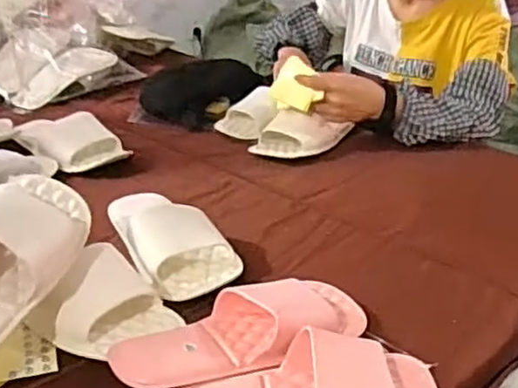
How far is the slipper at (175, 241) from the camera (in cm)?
74.5
